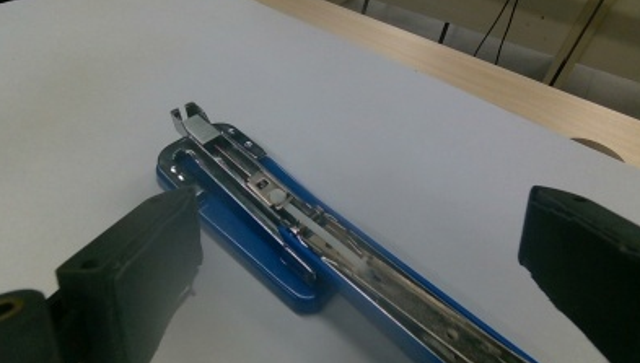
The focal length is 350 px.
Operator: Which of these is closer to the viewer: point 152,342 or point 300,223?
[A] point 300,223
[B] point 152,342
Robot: B
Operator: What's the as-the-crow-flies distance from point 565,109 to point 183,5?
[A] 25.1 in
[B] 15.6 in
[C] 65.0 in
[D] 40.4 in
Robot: B
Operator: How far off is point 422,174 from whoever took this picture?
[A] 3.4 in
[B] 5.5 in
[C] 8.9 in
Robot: C
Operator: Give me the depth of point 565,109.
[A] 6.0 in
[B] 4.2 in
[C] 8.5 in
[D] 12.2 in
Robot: D
